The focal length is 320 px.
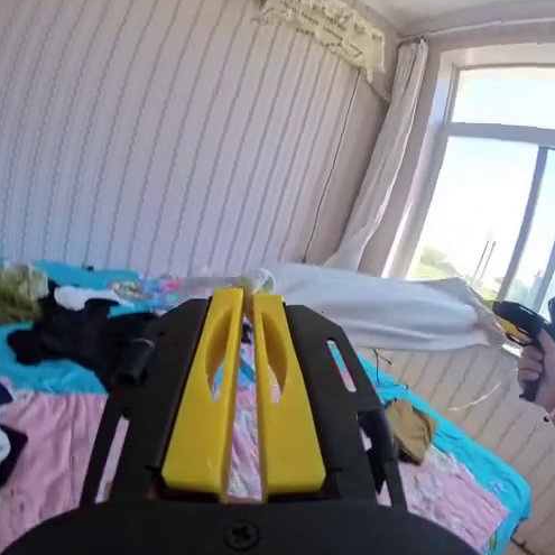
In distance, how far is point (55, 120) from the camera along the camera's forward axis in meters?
1.336

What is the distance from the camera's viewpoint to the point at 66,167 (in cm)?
146.3

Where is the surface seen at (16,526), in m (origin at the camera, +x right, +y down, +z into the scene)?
(-0.460, 0.445, 0.325)

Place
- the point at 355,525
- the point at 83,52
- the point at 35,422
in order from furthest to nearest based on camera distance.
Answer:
the point at 83,52
the point at 35,422
the point at 355,525

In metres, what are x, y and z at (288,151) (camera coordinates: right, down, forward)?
(0.084, -0.864, 2.082)

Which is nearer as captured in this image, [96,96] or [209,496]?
[209,496]

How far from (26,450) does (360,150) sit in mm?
2618

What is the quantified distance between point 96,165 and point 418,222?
7.267ft

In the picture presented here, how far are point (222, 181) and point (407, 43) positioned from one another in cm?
199.1

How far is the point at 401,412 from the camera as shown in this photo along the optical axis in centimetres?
114.3

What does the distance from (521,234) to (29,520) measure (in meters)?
2.459

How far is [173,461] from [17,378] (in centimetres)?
97.1

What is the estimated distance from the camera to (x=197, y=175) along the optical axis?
185.0cm

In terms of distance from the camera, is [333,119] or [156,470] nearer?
[156,470]

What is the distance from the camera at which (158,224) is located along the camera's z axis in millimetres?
1842

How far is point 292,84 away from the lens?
6.274 feet

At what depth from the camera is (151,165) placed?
5.562 ft

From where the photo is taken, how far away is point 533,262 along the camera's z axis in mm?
1562

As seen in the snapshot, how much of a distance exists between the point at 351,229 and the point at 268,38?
1.463m

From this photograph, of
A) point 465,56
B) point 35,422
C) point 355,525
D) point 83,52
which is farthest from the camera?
point 465,56

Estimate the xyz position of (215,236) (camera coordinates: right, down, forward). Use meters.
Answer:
(-0.406, -0.276, 2.046)

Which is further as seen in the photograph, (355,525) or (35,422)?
(35,422)

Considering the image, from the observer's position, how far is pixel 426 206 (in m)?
2.220
